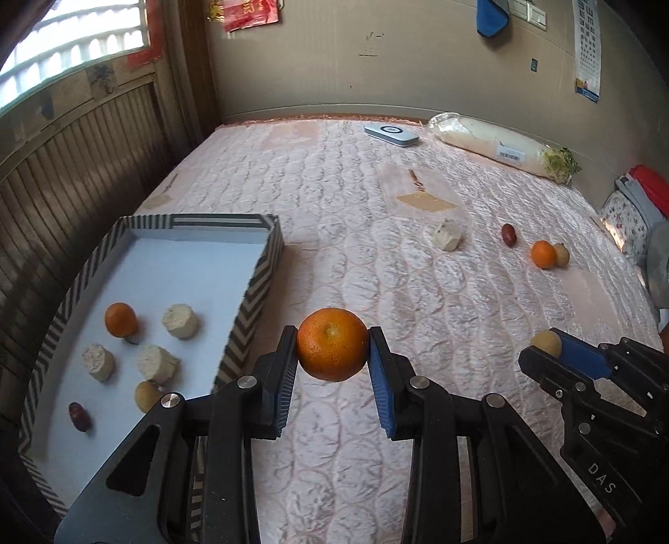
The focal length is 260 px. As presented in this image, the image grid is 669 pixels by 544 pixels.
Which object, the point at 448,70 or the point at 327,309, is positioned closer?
the point at 327,309

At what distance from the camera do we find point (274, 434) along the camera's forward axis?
0.222 feet

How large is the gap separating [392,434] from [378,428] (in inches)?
3.53

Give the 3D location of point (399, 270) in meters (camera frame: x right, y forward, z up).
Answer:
(0.062, 0.225, 0.003)

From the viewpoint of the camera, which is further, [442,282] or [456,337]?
[442,282]

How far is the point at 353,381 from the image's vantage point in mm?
163

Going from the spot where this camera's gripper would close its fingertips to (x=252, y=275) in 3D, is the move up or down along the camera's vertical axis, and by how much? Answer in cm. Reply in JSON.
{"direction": "up", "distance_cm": 3.4}

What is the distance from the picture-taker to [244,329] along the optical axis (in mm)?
165

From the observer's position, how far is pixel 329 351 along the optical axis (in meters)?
0.10

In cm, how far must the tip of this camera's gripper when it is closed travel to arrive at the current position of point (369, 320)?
6.9

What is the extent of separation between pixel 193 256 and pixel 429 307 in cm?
23.0

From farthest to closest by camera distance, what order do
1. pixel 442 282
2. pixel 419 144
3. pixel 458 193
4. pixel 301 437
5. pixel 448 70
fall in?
pixel 448 70 → pixel 419 144 → pixel 458 193 → pixel 442 282 → pixel 301 437

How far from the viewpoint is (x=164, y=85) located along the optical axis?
41.4cm

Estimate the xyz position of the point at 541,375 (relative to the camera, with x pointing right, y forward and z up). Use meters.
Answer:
(0.121, 0.102, -0.059)

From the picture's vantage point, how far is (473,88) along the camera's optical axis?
0.55 metres

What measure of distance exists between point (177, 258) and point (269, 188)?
14.8 cm

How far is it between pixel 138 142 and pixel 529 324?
0.73 m

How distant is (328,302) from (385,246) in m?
0.08

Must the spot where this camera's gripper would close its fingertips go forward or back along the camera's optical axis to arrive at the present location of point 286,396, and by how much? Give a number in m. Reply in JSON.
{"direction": "back", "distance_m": 0.046}

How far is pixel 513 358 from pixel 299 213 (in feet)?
0.83

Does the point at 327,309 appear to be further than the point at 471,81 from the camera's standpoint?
No

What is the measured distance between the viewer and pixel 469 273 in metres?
0.22

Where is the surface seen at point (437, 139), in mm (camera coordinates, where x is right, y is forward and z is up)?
(214, 437, 270)

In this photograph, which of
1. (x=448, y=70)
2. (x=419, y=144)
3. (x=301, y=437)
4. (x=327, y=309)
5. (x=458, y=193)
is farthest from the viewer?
(x=448, y=70)

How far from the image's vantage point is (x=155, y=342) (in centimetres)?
17.7

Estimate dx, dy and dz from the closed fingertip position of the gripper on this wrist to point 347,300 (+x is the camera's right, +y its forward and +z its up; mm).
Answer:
(14, 75, 13)

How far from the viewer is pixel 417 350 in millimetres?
175
